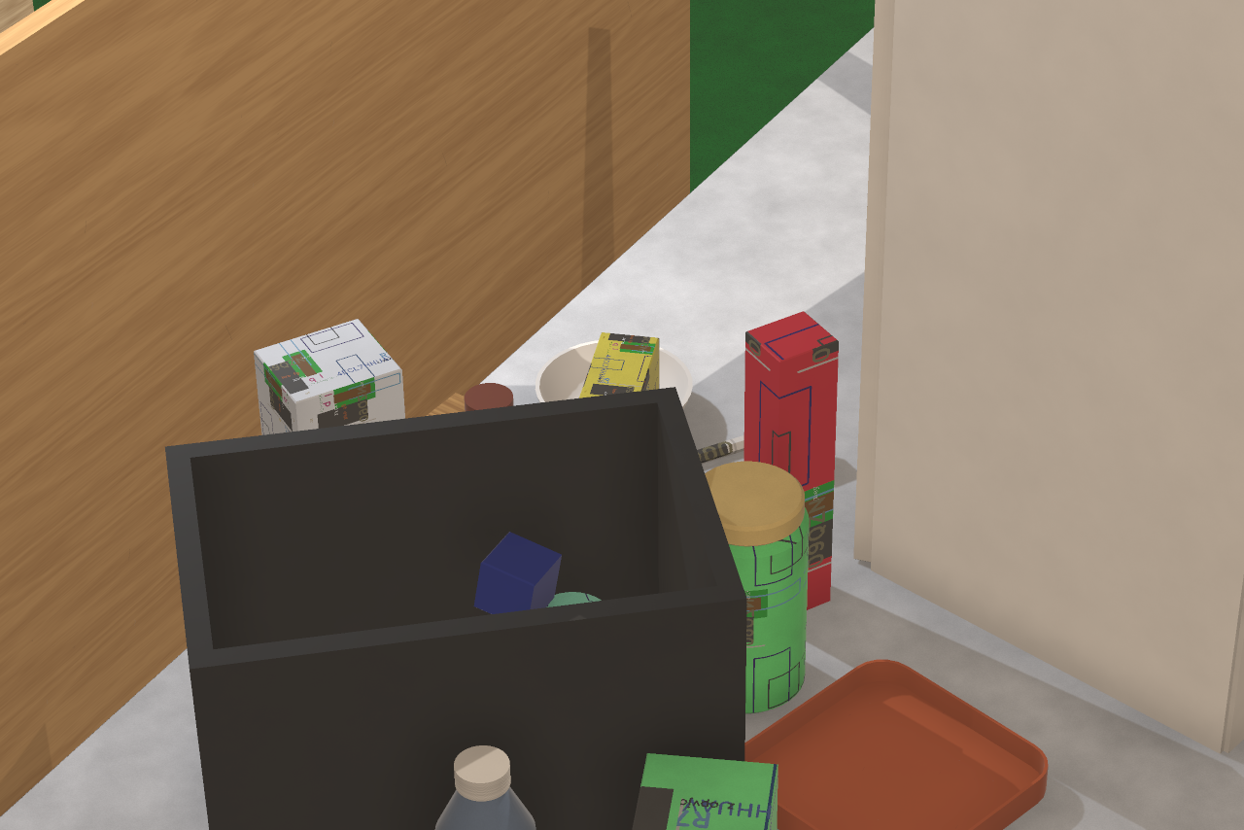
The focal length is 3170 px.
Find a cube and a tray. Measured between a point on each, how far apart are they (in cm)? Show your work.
Cube: at (517, 576), depth ≈ 183.3 cm
Tray: at (897, 758), depth ≈ 192.4 cm
Gap across the image ≈ 25.5 cm
Depth gap = 192.4 − 183.3 = 9.1 cm
Distance = √(gap across the image² + depth gap²) = √(25.5² + 9.1²) = 27.1 cm
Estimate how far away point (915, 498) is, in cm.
201.4
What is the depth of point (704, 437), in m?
2.20
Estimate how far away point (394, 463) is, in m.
1.85
